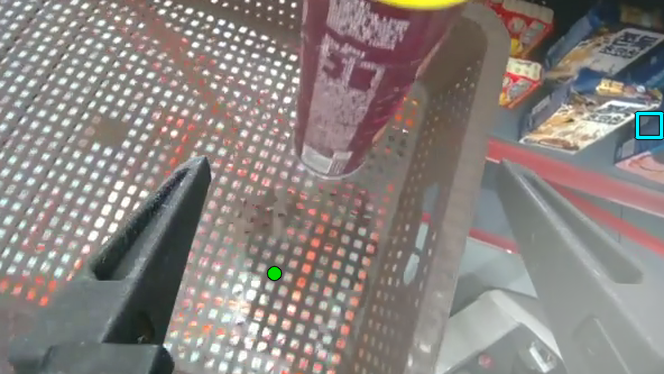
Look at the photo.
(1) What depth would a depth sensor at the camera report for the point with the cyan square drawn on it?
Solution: About 0.643 metres.
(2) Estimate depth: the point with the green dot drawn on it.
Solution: About 0.295 metres.
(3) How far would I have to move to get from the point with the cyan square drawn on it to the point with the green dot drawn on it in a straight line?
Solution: About 0.708 metres.
